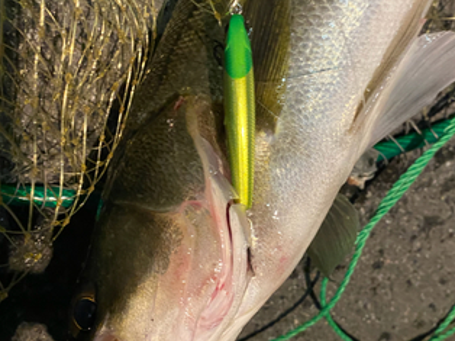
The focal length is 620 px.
The fishing lure at x=239, y=108 is roughly 18 millimeters across.
The longest visible dimension of the fishing lure at x=239, y=108 is 123 millimeters.
The photo places the fishing lure at x=239, y=108 at a depth of 395 millimeters.
